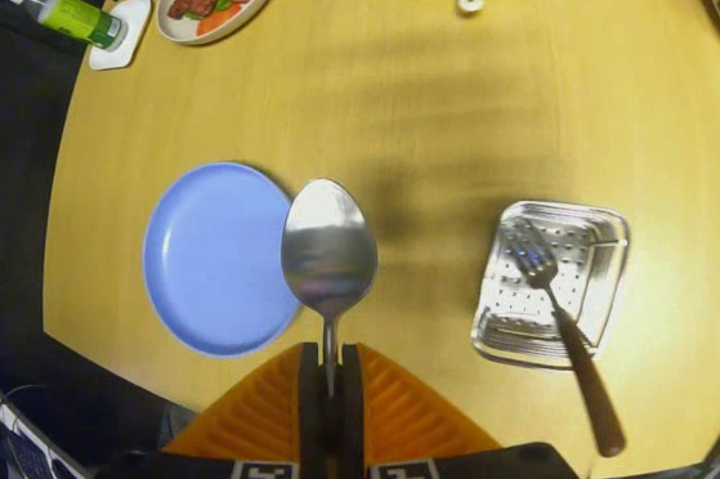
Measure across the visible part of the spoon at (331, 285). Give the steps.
Physical size ≈ 3.0 cm
Endpoints: (297, 298), (377, 268)
Size in the image = sqrt((377 - 297)^2 + (298 - 268)^2) = 85 px
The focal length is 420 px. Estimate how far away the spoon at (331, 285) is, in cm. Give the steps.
Depth = focal length * physical size / size in the image = 420 * 3.0 / 85 = 14.8 cm
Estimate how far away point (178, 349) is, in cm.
42.8
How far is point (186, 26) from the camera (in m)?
0.514
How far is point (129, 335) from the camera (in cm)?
46.8
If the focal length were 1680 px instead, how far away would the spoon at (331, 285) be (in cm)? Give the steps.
Depth = focal length * physical size / size in the image = 1680 * 3.0 / 85 = 59.3 cm
